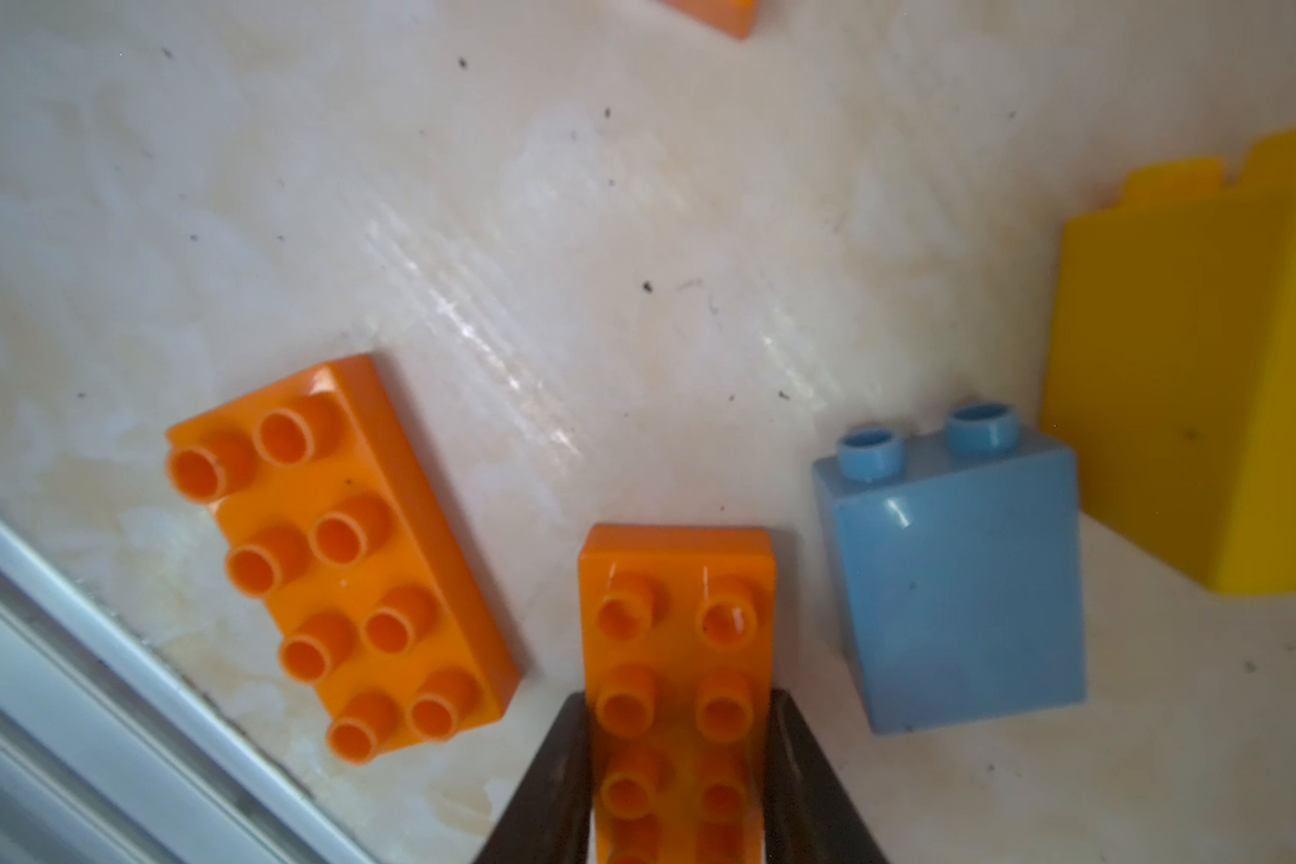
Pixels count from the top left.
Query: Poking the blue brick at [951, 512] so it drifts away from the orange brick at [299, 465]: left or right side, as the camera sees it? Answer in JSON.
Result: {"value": "left"}
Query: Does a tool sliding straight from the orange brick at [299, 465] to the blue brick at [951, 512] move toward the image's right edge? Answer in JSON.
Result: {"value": "yes"}
